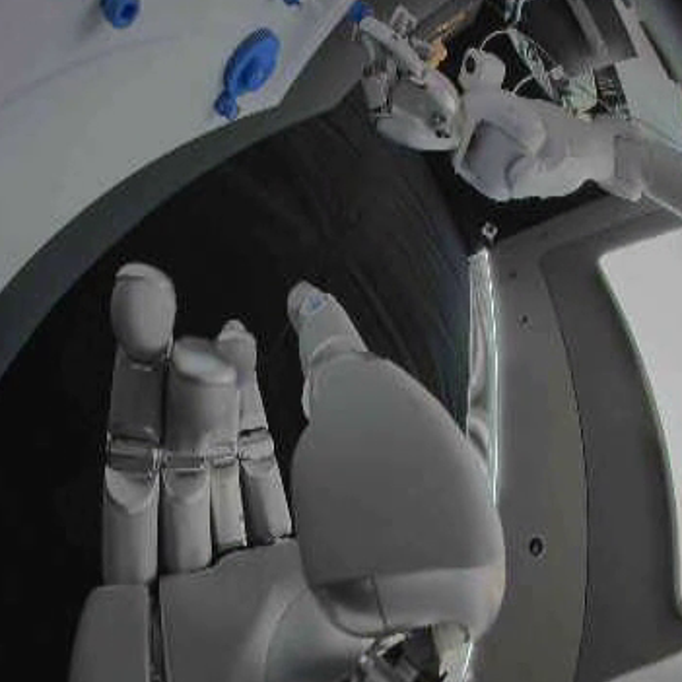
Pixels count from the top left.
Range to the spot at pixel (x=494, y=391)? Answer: 1803 millimeters
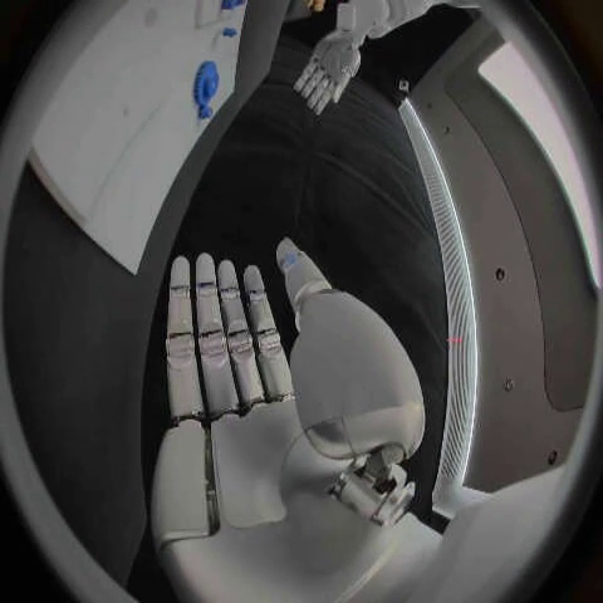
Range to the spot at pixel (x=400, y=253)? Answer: 882 millimeters
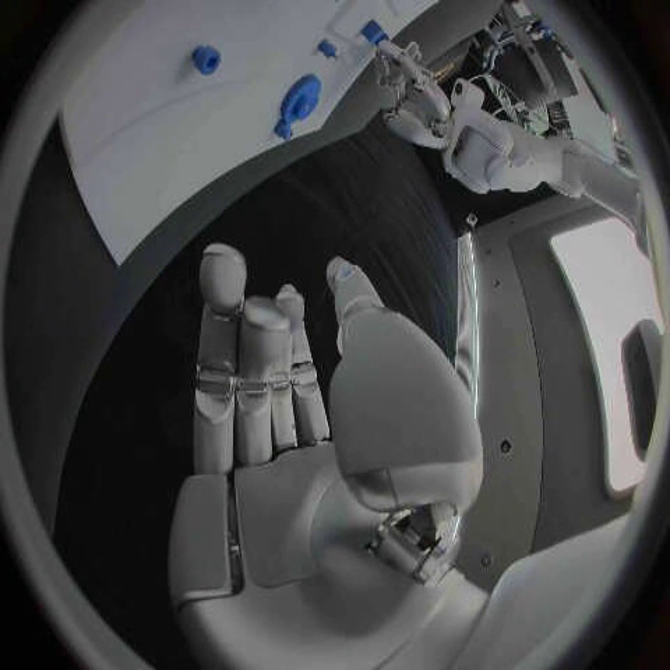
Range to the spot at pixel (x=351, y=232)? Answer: 920 millimeters
